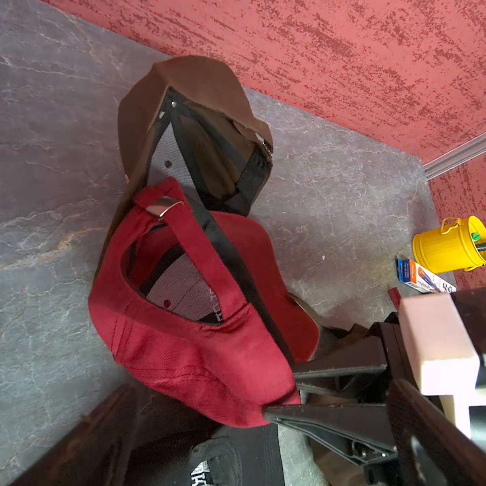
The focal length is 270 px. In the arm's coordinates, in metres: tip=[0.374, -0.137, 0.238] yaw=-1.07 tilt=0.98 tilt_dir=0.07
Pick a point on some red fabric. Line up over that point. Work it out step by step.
Red fabric: pixel (221, 367)
Where the gripper would land: (175, 379)
Offset right in the picture ≈ 0.018 m
Offset up in the picture ≈ 0.007 m
Picture right, in the arm's axes = (cos(yaw), sin(yaw)) = (cos(-1.07), sin(-1.07)) = (0.480, -0.877)
Picture up, in the arm's axes = (-sin(yaw), cos(yaw)) = (0.877, 0.480)
Move = offset right * picture right + offset up * picture up = 0.018 * (0.480, -0.877) + 0.007 * (0.877, 0.480) = (0.015, -0.012) m
New position = tip + move = (0.374, -0.137) + (0.015, -0.012) = (0.389, -0.149) m
Length of the move = sqrt(0.015^2 + (-0.012)^2) = 0.019 m
Lined up before moving (within 0.02 m)? 0.019 < 0.02, so yes
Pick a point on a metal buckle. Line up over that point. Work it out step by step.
Metal buckle: pixel (164, 203)
Where the gripper would land: (175, 379)
Offset right in the picture ≈ -0.025 m
Offset up in the picture ≈ 0.106 m
Picture right, in the arm's axes = (cos(yaw), sin(yaw)) = (cos(-1.07), sin(-1.07)) = (0.480, -0.877)
Picture up, in the arm's axes = (-sin(yaw), cos(yaw)) = (0.877, 0.480)
Move = offset right * picture right + offset up * picture up = -0.025 * (0.480, -0.877) + 0.106 * (0.877, 0.480) = (0.081, 0.073) m
New position = tip + move = (0.374, -0.137) + (0.081, 0.073) = (0.455, -0.064) m
Length of the move = sqrt(0.081^2 + 0.073^2) = 0.109 m
Lined up before moving (within 0.02 m)? 0.109 >= 0.02, so no
